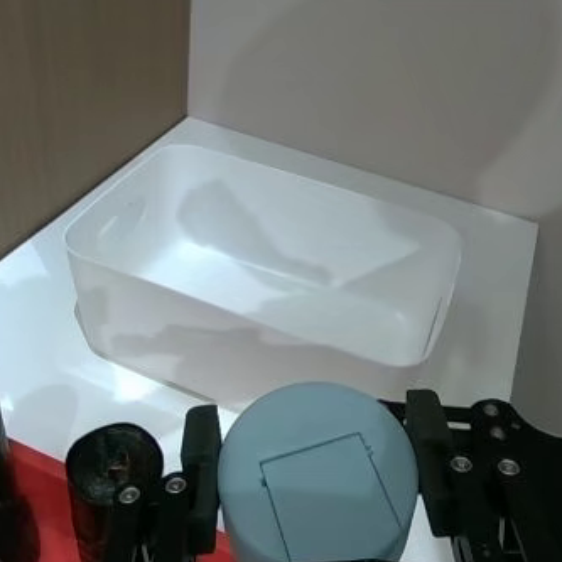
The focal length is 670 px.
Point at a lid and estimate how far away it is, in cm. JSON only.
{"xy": [318, 478], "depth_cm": 16.3}
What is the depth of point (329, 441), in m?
0.168
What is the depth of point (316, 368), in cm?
46.8
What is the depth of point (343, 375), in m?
0.461
